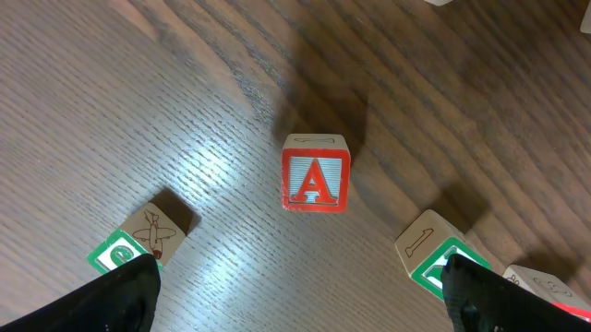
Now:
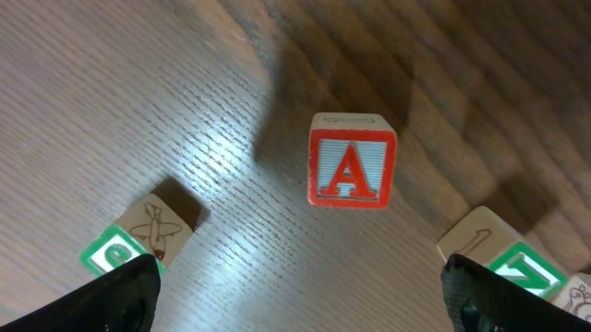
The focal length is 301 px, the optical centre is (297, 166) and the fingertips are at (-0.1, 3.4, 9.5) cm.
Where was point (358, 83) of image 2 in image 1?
[323, 109]
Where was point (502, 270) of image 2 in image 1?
[439, 261]
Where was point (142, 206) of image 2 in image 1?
[142, 213]
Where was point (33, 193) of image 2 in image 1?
[44, 203]
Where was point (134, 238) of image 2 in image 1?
[136, 240]
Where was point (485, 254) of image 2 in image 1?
[427, 249]
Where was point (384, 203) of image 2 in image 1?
[343, 207]
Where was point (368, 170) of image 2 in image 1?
[329, 180]
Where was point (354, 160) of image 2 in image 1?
[317, 173]
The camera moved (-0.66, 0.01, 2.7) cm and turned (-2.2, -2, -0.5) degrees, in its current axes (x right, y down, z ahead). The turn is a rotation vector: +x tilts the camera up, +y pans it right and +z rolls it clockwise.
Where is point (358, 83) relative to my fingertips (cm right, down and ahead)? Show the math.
Same point in image 1: (323, 109)
Lens distortion: small
Corrected for the turn = (323, 109) rotated by (2.2, 2, 0.5) degrees = (334, 97)
Disparity in x = 334 - 358 = -24 px
Pixels from centre = 334 - 297 = 37 px
Depth = (focal length × move right - pixels from centre × move ahead) / disparity = (301 × (-0.66) - 37 × 2.7) / (-24) = (-198.66 - 99.9) / (-24) = -298.56 / (-24) = 12.4 cm
Right of the camera = (x - centre x) × depth / focal length = (358 - 297) × 12.4 / 301 = 2.5 cm
Down from the camera = (y - centre y) × depth / focal length = (83 - 166) × 12.4 / 301 = -3.4 cm
Offset = (right, down, depth) - fingertips = (2.5, -3.4, 12.4) - (-0.1, 3.4, 9.5) = (2.6, -6.8, 2.9) cm
Between the fingers? no
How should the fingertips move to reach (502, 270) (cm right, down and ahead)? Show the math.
Same point in image 1: (439, 261)
Lens distortion: small
Corrected for the turn = (439, 261) rotated by (2.2, 2, 0.5) degrees = (450, 251)
Disparity in x = 450 - 502 = -52 px
Pixels from centre = 450 - 297 = 153 px
Depth = (focal length × move right - pixels from centre × move ahead) / disparity = (301 × (-0.66) - 153 × 2.7) / (-52) = (-198.66 - 413.1) / (-52) = -611.76 / (-52) = 11.8 cm
Right of the camera = (x - centre x) × depth / focal length = (502 - 297) × 11.8 / 301 = 8.0 cm
Down from the camera = (y - centre y) × depth / focal length = (270 - 166) × 11.8 / 301 = 4.1 cm
Offset = (right, down, depth) - fingertips = (8.0, 4.1, 11.8) - (-0.1, 3.4, 9.5) = (8.1, 0.7, 2.3) cm
Between the fingers? no
